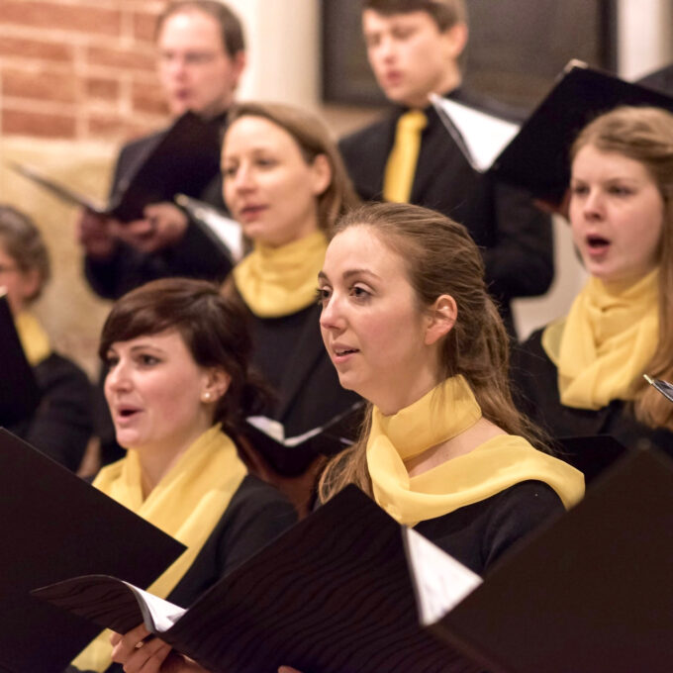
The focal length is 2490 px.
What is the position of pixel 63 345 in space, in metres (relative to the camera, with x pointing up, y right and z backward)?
(-0.03, -0.84, -7.70)

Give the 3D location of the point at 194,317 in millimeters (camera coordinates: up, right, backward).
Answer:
(37, -273, -4773)

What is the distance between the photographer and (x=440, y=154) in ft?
19.0

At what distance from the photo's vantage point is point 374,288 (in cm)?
353

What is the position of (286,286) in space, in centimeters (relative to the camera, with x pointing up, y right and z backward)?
(11, -11, -538)

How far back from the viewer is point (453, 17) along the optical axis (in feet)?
19.5

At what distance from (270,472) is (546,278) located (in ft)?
2.90

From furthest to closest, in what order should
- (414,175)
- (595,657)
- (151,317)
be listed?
(414,175) → (151,317) → (595,657)

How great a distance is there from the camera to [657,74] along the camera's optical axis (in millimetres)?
5473

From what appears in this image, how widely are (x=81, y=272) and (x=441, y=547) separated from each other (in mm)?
4485

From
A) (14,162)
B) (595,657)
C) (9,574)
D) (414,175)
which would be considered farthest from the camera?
(14,162)

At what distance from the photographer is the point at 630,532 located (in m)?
2.38

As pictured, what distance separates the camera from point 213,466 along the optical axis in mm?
4559

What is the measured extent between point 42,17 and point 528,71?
2.02 m

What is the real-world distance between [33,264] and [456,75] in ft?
4.64

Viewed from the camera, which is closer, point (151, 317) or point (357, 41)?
point (151, 317)

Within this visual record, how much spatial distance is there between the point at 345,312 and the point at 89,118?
4.38 m

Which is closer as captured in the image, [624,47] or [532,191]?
[532,191]

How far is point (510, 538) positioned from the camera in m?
3.18

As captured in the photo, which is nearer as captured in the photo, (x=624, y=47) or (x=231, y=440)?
(x=231, y=440)

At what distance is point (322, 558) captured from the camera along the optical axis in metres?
2.80

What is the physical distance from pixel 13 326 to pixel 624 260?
1.16 m

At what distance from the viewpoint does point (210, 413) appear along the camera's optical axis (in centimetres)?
480
